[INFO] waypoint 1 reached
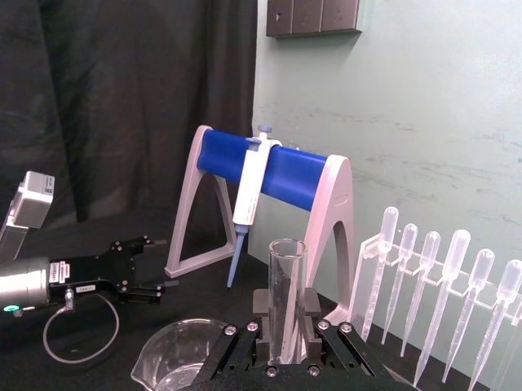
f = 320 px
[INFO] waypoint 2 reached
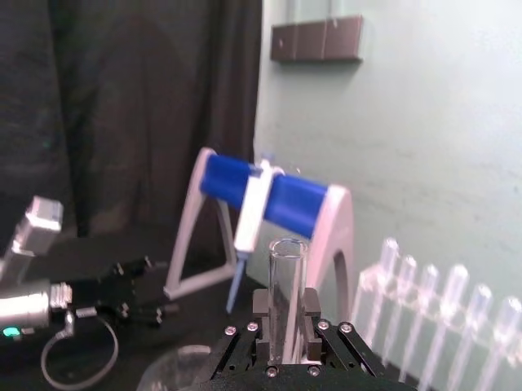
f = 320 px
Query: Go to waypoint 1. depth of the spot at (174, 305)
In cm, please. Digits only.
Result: 52.7
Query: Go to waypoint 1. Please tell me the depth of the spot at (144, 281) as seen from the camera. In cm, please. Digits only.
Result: 58.5
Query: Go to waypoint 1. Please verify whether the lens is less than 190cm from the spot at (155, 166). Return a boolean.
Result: true
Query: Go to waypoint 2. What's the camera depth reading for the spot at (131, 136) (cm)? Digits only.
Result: 81.3
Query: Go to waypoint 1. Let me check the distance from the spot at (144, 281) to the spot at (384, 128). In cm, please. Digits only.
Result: 60.1
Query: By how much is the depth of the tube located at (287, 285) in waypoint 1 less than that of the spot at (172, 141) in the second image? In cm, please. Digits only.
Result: 74.3
